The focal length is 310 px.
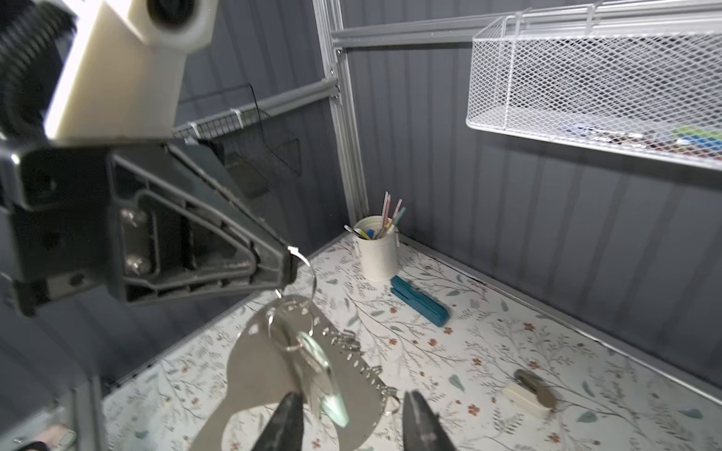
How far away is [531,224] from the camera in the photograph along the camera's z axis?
1.951 feet

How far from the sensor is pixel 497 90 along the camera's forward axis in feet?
1.330

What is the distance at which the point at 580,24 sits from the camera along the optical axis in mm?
399

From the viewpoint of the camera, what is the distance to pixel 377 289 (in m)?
0.718

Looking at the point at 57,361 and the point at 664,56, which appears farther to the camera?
the point at 57,361

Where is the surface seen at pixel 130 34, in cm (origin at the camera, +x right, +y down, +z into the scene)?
(-8.9, -6.9, 11.9)

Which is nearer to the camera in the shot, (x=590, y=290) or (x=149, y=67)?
(x=149, y=67)

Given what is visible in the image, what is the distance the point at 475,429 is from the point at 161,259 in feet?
1.627

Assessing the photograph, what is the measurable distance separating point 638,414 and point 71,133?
2.207 feet

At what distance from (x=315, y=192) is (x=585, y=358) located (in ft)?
2.232

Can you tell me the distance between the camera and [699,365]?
48.5 centimetres

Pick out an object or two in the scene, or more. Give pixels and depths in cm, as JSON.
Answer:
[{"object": "floral worktop", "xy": [598, 440], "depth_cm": 43.1}, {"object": "teal oblong case", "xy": [420, 301], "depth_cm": 63.4}]

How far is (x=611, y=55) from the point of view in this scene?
331 millimetres

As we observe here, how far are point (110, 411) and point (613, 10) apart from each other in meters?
0.962

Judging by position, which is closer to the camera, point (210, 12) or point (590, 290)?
point (210, 12)

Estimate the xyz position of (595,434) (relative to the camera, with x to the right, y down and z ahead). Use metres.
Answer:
(0.328, 0.273, 0.436)

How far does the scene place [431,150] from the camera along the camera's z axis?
69.7 centimetres

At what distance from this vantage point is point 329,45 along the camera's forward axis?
74.8 centimetres
